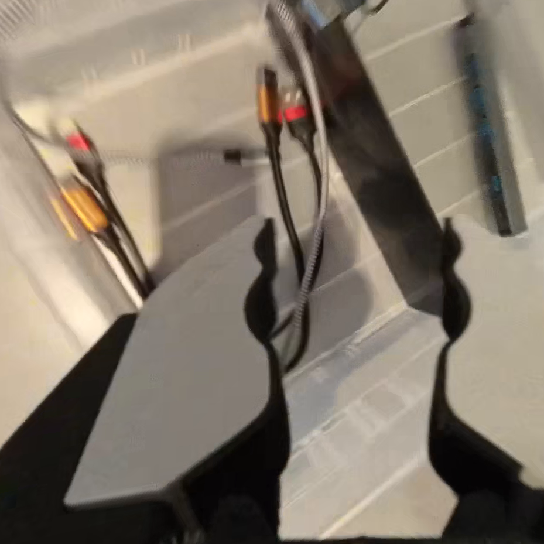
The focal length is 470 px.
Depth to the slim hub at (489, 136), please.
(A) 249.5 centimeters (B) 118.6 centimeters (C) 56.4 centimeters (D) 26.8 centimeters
D
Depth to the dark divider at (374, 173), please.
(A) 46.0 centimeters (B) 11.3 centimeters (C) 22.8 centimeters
C
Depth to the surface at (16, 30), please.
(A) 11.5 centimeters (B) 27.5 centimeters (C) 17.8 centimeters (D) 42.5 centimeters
C
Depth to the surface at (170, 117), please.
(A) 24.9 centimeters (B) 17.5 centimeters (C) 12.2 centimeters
A
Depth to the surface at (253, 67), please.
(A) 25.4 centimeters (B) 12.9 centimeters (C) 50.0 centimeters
A
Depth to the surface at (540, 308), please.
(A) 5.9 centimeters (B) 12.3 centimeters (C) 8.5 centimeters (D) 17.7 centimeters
C
